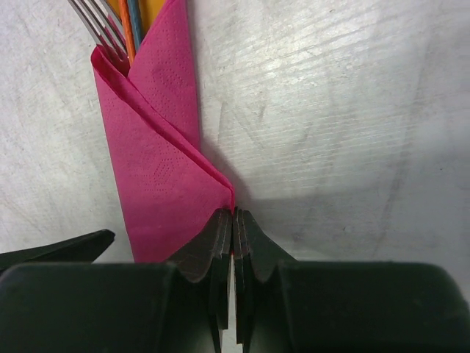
- forward reach from the fingertips to the fork: 0.079 m
- the magenta-pink paper napkin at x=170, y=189 lateral offset from the gripper axis: 0.031 m to the left
- fingers to the magenta-pink paper napkin forward along the approach axis: 0.013 m
- the fork left-right relation to gripper: left
